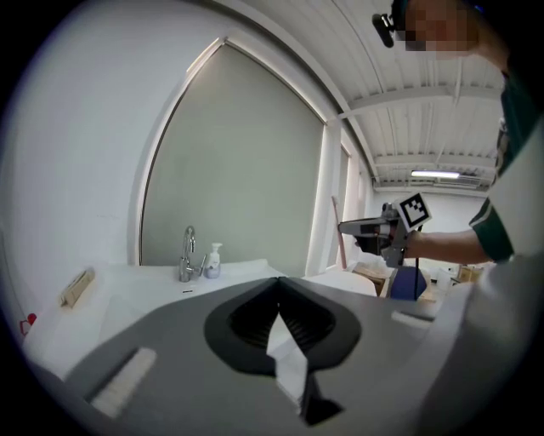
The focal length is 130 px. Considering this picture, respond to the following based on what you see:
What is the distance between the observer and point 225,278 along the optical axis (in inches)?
22.78

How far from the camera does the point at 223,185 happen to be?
0.75m

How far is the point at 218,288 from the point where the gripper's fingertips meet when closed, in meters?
0.55

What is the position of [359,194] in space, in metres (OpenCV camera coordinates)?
(1.994, -0.524, 2.621)

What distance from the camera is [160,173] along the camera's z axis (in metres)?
0.51

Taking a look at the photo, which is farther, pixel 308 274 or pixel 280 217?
pixel 308 274

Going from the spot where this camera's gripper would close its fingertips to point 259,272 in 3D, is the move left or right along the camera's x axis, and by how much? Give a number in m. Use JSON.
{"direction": "left", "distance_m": 0.093}

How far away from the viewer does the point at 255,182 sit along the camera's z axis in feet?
2.95

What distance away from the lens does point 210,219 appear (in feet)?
2.35

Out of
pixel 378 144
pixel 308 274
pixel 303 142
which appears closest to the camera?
pixel 303 142

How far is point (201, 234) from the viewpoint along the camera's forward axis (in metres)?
0.69

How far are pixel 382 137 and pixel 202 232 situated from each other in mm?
3035

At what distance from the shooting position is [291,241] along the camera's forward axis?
1.23m

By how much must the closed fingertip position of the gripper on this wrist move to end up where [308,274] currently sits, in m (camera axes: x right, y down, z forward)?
(0.406, 0.638, 1.330)

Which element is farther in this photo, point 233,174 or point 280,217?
point 280,217

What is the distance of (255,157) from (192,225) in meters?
0.62

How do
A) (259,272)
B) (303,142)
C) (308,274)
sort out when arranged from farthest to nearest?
(308,274)
(303,142)
(259,272)

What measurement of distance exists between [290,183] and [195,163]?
78.5cm

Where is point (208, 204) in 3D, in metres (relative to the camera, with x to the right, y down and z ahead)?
(-0.381, -0.073, 0.703)

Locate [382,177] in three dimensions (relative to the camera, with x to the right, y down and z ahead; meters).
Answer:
(3.189, -1.169, 3.027)

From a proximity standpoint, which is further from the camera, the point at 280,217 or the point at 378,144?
the point at 378,144

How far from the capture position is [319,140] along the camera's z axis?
143.0 centimetres

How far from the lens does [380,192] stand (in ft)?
10.60

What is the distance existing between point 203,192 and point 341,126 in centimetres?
193.2

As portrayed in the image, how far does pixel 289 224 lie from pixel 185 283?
3.056ft

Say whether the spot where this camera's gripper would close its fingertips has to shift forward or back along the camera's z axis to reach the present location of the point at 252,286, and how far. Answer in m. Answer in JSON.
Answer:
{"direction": "back", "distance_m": 0.020}

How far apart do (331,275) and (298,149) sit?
4.834 feet
